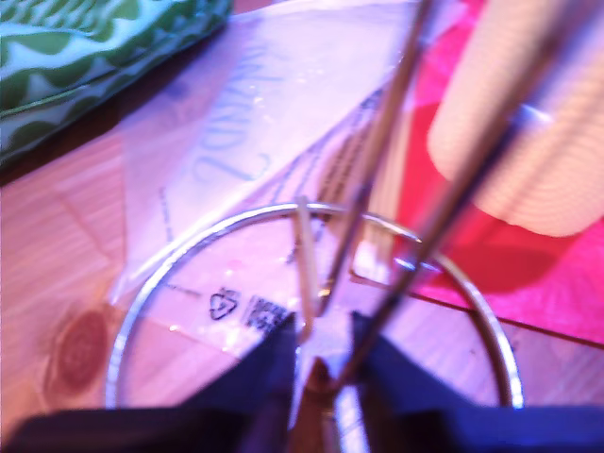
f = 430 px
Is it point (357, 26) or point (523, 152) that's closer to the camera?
Point (523, 152), I think.

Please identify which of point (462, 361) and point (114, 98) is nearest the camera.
Point (462, 361), by the look of it.

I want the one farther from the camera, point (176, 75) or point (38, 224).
Point (176, 75), I'd say.

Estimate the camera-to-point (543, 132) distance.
The depth is 151 millimetres.

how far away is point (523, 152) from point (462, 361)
They're about 81 millimetres apart.

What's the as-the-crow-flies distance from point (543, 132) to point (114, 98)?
roughly 187 millimetres

